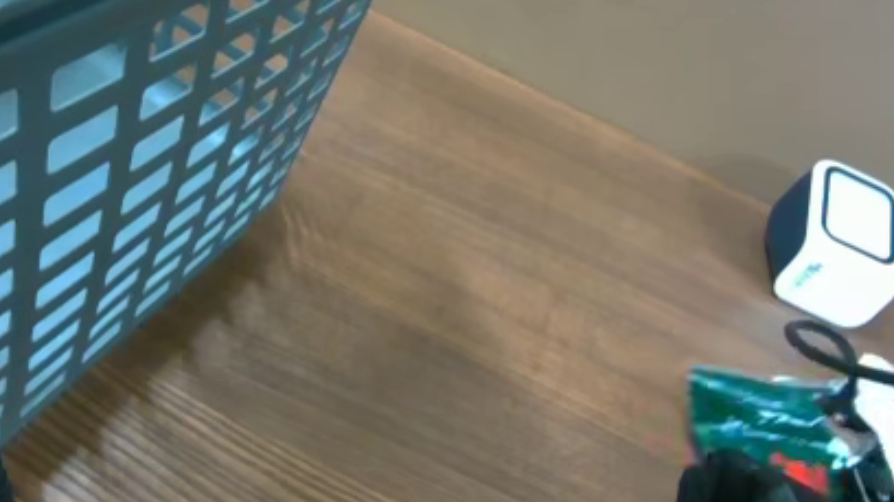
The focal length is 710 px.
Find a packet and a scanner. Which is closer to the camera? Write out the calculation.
Packet: at (763, 419), depth ≈ 45.1 cm
Scanner: at (842, 244), depth ≈ 59.6 cm
Comparison: 45.1 < 59.6
Closer: packet
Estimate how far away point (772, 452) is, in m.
0.434
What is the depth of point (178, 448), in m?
0.369
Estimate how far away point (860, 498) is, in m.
0.358
